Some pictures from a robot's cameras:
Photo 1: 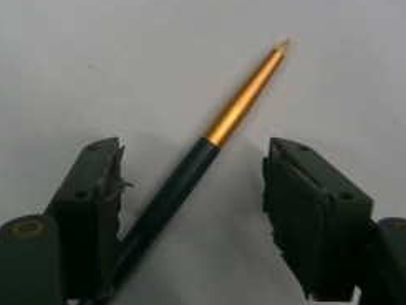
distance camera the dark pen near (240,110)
The camera is separated from the dark pen near (240,110) by 11.1 cm.
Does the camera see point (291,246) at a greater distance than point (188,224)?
No.
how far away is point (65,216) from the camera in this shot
In camera coordinates, point (65,216) has a depth of 6.5 cm.
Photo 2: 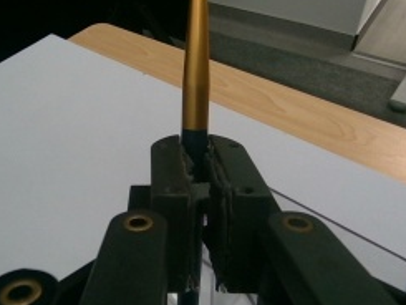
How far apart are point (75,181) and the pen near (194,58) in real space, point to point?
The pen near (194,58) lies at a distance from point (75,181) of about 27.5 cm.
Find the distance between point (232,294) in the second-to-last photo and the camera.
Point (232,294) in the second-to-last photo is at a depth of 11.5 cm.
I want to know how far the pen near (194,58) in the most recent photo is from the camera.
The pen near (194,58) in the most recent photo has a depth from the camera of 10.6 cm.
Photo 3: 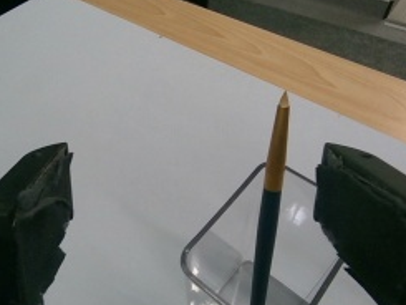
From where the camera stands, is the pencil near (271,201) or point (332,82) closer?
Comparing the pencil near (271,201) with point (332,82), the nearer to the camera is the pencil near (271,201).
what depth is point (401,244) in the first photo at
The picture puts point (401,244) in the first photo at a depth of 6.6 cm.
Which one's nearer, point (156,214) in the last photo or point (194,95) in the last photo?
Between point (156,214) in the last photo and point (194,95) in the last photo, the one that comes first in depth is point (156,214) in the last photo.
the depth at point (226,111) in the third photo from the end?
Point (226,111) in the third photo from the end appears at a camera distance of 11.1 cm.
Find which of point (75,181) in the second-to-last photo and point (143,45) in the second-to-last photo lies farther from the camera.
Comparing point (75,181) in the second-to-last photo with point (143,45) in the second-to-last photo, the object at greater depth is point (143,45) in the second-to-last photo.
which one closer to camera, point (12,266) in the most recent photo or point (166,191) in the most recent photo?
Of point (12,266) in the most recent photo and point (166,191) in the most recent photo, the one in front from the camera's view is point (12,266) in the most recent photo.
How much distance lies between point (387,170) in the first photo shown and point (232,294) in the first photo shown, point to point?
The actual distance between point (387,170) in the first photo shown and point (232,294) in the first photo shown is close to 6.3 cm.
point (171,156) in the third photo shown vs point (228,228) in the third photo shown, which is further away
Out of point (171,156) in the third photo shown and point (228,228) in the third photo shown, the one further from the camera is point (171,156) in the third photo shown.
